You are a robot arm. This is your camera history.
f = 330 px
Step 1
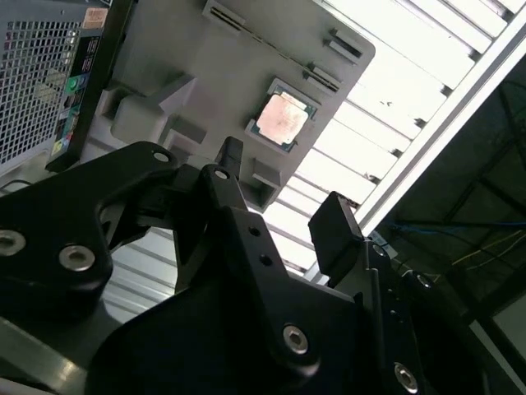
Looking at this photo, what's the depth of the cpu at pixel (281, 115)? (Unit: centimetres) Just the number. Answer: 33.1
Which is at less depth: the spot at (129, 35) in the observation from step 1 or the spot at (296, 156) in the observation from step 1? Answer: spot at (129, 35) in the observation from step 1
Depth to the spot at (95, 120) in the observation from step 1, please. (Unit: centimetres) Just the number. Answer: 35.3
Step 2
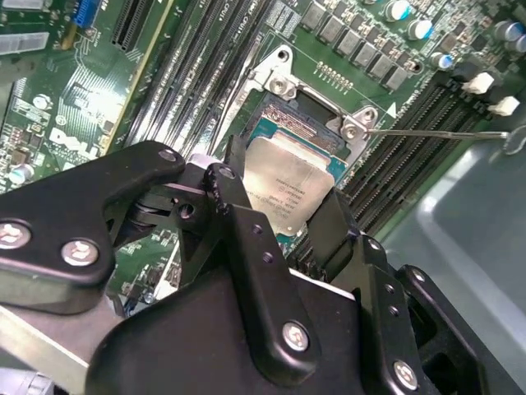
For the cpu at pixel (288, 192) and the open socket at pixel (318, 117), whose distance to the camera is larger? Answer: open socket
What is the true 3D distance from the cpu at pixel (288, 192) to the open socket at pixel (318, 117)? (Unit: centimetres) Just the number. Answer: 5.2
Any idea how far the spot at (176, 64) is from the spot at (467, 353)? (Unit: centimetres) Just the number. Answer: 16.2
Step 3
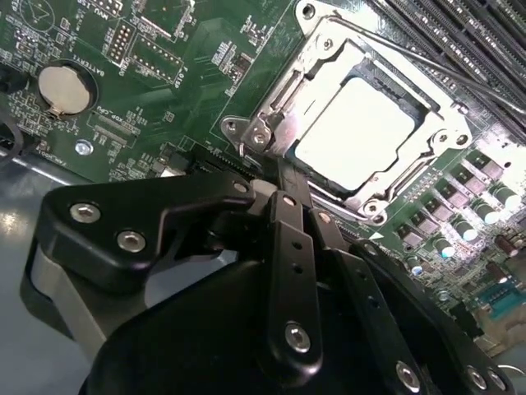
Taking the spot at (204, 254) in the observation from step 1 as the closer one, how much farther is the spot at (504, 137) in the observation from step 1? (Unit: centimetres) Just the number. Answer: 108.3
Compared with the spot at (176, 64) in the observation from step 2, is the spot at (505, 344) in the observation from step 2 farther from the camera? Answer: no
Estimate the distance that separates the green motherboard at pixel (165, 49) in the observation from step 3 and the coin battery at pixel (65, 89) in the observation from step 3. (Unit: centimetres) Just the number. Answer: 4.5
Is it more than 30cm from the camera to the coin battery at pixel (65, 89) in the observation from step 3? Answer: no
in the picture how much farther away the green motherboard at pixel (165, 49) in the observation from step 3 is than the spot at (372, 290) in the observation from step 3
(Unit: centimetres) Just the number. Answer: 4.4
